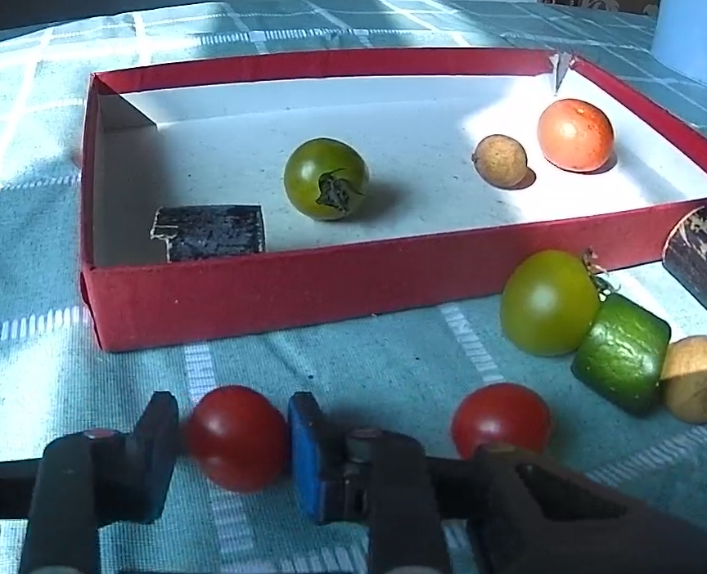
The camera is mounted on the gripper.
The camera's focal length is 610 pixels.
viewer distance to the spot at pixel (362, 380) (mm)	189
front-most of the spot at pixel (359, 205), the spot at pixel (213, 546)	spot at pixel (213, 546)
farthest of the spot at pixel (400, 316) and the spot at pixel (506, 475)	spot at pixel (400, 316)
the spot at pixel (389, 402) depth value (mm)	182
